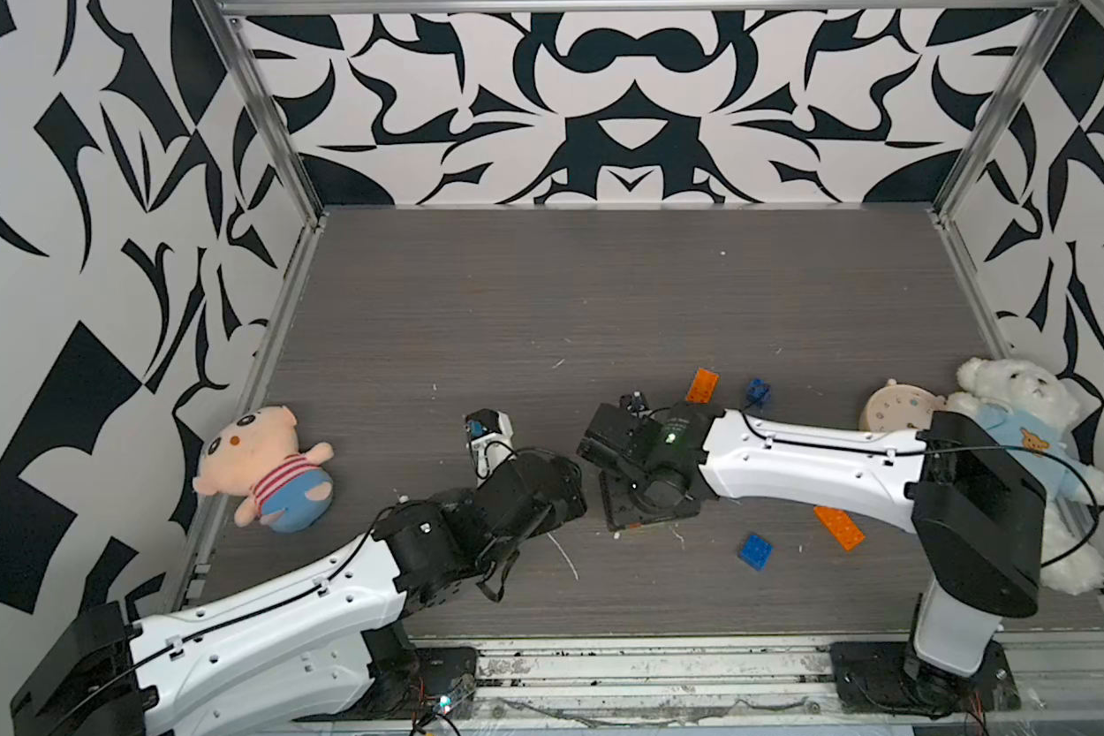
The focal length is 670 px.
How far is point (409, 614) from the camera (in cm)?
55.5
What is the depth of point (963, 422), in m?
0.489
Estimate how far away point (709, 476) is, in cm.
57.2
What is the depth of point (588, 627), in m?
0.794
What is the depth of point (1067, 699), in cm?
74.3
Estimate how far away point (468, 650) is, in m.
0.768
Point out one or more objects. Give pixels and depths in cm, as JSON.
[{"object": "pink pig plush toy", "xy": [287, 485], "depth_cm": 82.3}, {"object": "blue lego brick", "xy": [757, 552], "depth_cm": 82.9}, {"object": "aluminium cage frame", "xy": [616, 680], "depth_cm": 76.7}]
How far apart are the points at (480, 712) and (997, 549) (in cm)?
57.2
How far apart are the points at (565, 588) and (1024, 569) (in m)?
0.524
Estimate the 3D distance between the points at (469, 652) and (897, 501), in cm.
53.9
